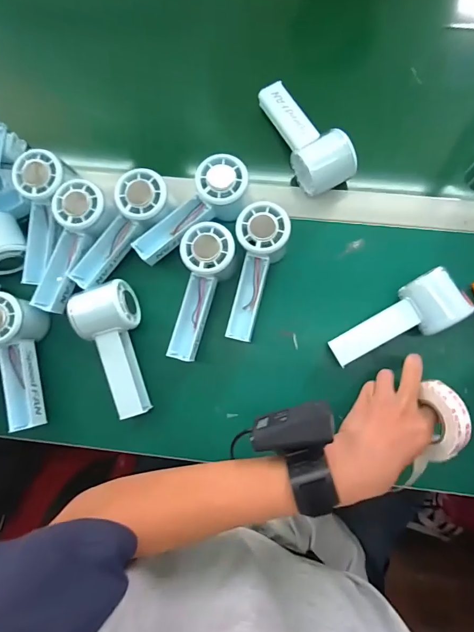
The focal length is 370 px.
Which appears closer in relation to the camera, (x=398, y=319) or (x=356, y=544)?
(x=398, y=319)

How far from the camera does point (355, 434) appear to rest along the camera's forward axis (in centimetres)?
32.6

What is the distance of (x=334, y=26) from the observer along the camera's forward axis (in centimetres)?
98.7

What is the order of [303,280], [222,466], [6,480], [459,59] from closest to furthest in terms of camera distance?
[222,466], [303,280], [6,480], [459,59]

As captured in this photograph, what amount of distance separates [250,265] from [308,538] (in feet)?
1.03

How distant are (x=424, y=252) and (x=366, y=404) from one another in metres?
0.20

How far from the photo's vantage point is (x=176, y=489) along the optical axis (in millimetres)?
323

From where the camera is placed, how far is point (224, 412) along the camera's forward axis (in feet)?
1.43

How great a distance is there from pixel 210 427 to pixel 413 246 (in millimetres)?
321

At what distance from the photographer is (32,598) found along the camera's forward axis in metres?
0.24

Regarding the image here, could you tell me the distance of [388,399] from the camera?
1.147 ft

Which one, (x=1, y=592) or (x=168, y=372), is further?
(x=168, y=372)

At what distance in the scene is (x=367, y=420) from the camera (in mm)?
335

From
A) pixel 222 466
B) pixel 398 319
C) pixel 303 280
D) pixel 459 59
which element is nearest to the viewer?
pixel 222 466

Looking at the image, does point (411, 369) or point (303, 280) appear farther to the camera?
point (303, 280)

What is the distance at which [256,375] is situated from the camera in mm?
437

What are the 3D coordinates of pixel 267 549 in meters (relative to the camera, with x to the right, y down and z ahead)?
(0.033, 0.231, 0.372)

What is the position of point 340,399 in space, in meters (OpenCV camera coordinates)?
(0.124, 0.099, 0.433)

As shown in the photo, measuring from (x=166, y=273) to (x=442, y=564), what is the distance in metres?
0.93

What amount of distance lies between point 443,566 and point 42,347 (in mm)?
965

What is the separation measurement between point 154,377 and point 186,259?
151 mm

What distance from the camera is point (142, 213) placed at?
42.1 centimetres

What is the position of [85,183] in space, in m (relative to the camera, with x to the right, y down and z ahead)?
(-0.167, -0.149, 0.435)
